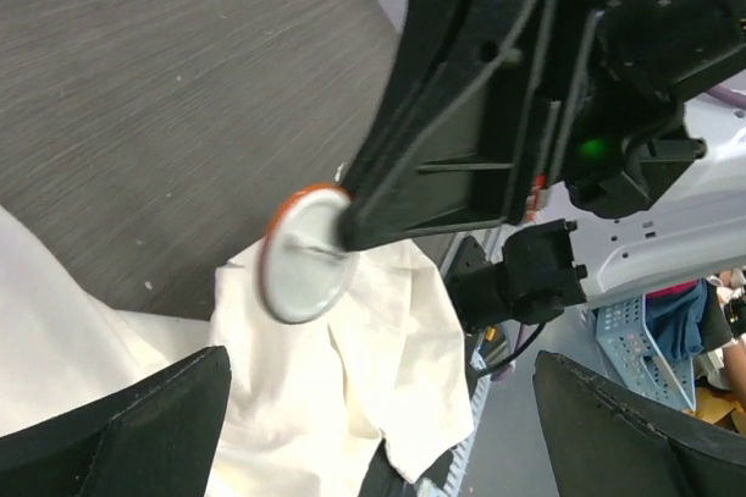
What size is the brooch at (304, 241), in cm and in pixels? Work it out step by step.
Physical span ≈ 4.0 cm
Edges: (298, 191), (314, 319)
Span in pixels = √((314 − 298)² + (319 − 191)²) = 129 px
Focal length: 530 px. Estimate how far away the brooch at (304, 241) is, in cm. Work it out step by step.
Depth = focal length × physical span ÷ span in pixels = 530 × 4.0 ÷ 129 = 16.4 cm
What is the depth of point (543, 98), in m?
0.21
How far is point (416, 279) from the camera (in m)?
0.51
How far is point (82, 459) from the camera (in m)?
0.08
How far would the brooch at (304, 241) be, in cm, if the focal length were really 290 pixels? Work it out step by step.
Depth = focal length × physical span ÷ span in pixels = 290 × 4.0 ÷ 129 = 9.0 cm
